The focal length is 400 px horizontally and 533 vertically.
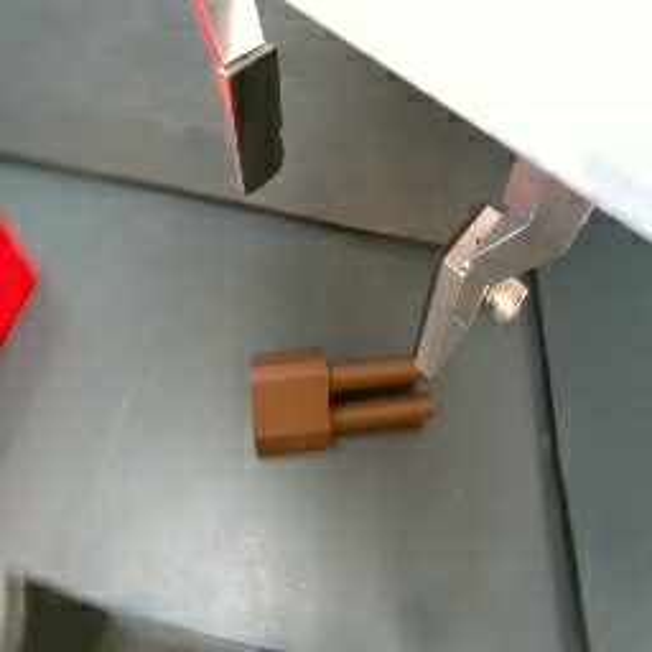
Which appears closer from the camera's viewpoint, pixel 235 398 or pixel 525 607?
pixel 525 607

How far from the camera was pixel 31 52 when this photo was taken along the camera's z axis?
294 millimetres

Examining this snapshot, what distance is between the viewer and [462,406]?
241mm

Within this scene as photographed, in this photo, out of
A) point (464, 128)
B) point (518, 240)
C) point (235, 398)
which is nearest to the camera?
point (518, 240)

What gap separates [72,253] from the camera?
0.917 feet

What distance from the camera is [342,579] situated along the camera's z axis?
0.648ft

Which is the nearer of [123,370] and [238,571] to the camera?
[238,571]

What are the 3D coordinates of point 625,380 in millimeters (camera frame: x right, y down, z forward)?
(165, 22, 211)

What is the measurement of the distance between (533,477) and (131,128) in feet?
1.064

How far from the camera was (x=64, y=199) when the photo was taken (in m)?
0.301

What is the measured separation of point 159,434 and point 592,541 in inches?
9.06

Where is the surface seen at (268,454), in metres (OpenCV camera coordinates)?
(-0.027, 0.053, 0.219)

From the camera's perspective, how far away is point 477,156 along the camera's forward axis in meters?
0.270

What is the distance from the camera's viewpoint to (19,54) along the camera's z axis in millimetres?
296

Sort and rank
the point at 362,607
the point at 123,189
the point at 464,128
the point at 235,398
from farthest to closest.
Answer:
the point at 123,189 → the point at 464,128 → the point at 235,398 → the point at 362,607

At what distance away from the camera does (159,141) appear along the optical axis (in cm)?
29.6

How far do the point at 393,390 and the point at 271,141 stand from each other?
13.8 cm

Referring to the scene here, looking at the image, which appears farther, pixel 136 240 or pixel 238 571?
pixel 136 240

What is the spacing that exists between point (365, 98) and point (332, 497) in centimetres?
19.7

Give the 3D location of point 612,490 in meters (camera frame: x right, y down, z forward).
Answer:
(0.146, 0.061, 0.196)

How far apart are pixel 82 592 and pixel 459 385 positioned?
0.221 m

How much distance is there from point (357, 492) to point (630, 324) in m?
0.167

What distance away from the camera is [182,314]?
26.2cm
